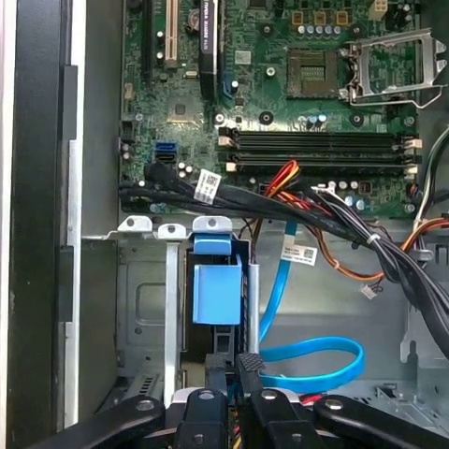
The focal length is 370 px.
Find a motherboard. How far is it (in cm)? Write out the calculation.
Location: (238, 84)
Opposite edges: (123, 108), (415, 108)
Span in pixels = 415 − 123 = 292 px
True span ≈ 24.4 cm
Depth = focal length × true span ÷ span in pixels = 370 × 24.4 ÷ 292 = 30.9 cm
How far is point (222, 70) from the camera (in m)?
0.28
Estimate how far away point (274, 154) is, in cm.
30.0
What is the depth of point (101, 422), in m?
0.10
